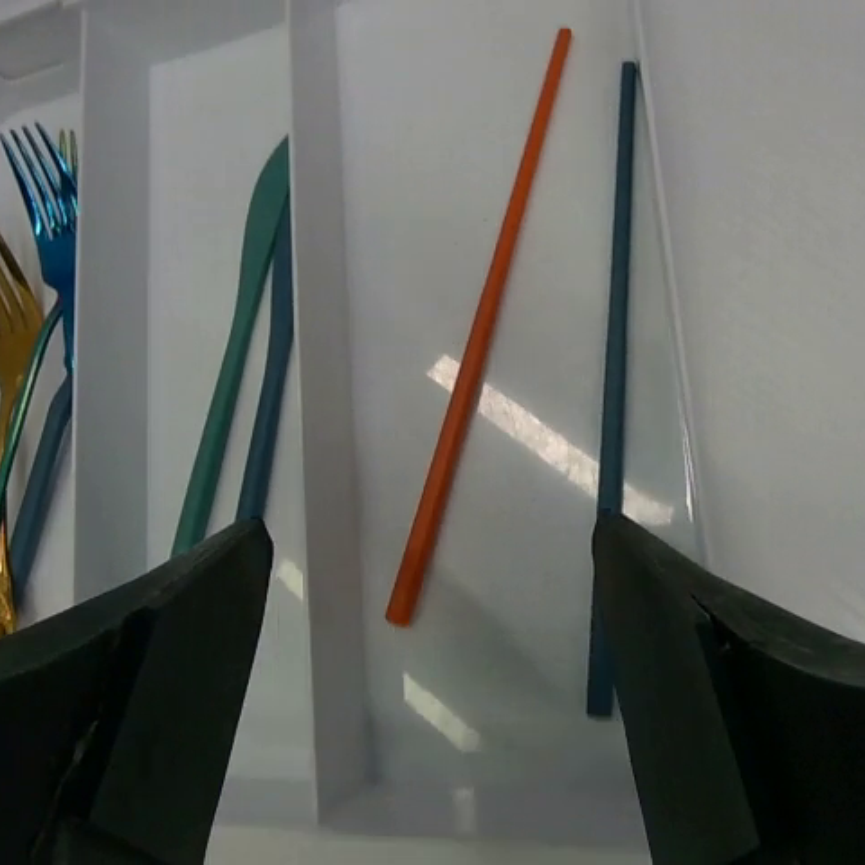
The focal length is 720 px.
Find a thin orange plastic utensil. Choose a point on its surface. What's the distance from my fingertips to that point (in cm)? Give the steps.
Where the fingertips would meet: pixel (430, 529), depth ≈ 14.9 cm
Thin orange plastic utensil: pixel (455, 431), depth ≈ 20.9 cm
Ahead = object depth - fingertip depth = 20.9 - 14.9 = 6.0 cm
Right of the fingertips ≈ 0.5 cm
Down from the fingertips ≈ -2.1 cm
Distance = √(ahead² + right² + down²) = √(6.0² + 0.5² + (-2.1)²) = 6.4 cm
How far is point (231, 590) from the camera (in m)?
0.125
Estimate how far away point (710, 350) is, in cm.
19.2
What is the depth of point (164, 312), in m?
0.253
